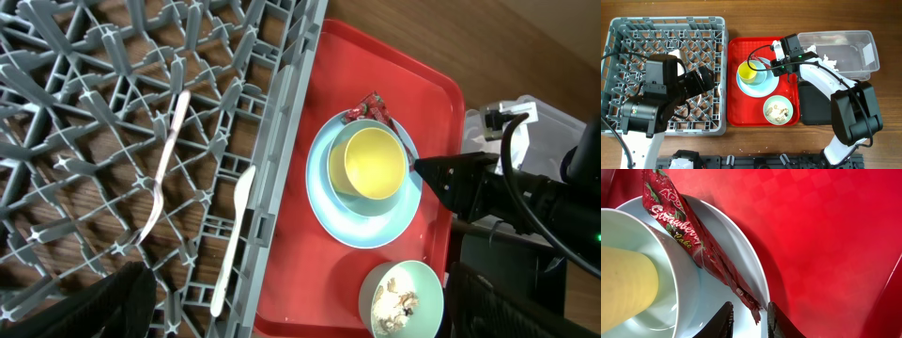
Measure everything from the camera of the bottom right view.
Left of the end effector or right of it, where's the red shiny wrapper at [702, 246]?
left

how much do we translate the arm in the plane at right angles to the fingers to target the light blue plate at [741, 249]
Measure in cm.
left: 0.7; up: 2.4

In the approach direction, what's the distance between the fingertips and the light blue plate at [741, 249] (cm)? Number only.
3.8

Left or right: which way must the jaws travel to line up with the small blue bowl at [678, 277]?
left

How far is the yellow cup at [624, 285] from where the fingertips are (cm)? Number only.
8.7

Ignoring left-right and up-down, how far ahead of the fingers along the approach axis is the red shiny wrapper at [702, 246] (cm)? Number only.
2.8

